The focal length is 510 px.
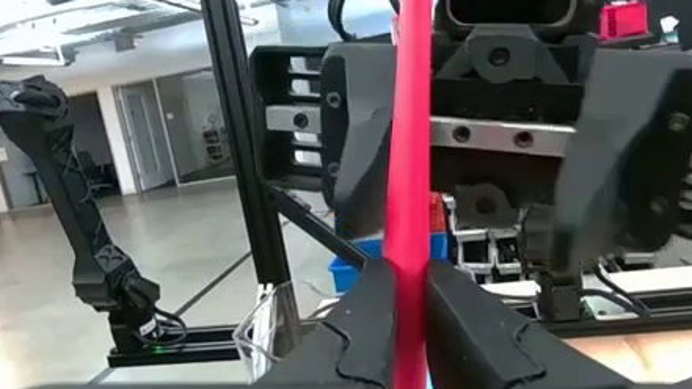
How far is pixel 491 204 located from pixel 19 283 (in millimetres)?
5160

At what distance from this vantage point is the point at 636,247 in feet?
0.480

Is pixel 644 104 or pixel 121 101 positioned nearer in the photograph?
pixel 644 104

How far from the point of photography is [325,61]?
0.170 metres

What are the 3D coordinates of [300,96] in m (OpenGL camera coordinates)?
(-0.018, 0.038, -0.197)

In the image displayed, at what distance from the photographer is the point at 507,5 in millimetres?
173

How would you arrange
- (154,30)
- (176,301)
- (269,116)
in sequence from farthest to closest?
(154,30), (176,301), (269,116)

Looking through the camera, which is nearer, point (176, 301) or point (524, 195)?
point (524, 195)

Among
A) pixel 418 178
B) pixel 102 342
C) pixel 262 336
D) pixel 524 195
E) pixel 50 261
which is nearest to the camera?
pixel 418 178

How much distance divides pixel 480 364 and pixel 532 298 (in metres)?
0.673

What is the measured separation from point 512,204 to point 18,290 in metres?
4.956

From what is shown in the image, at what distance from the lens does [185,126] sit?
18.348 ft

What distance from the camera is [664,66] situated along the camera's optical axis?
5.14 inches

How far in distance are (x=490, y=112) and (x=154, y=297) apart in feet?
2.281

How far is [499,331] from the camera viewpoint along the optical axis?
0.070 meters

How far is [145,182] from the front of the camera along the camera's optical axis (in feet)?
18.494

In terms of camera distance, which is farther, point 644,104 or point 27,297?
point 27,297

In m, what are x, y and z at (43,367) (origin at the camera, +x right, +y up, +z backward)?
(-1.653, -0.947, -2.767)

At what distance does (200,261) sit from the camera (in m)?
4.143

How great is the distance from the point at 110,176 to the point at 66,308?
2.283 m

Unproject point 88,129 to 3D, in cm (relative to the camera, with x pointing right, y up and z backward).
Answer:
(-276.9, 70.3, -545.8)

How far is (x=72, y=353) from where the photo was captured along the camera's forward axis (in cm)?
288.4

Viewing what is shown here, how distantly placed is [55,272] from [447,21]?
5.125 m
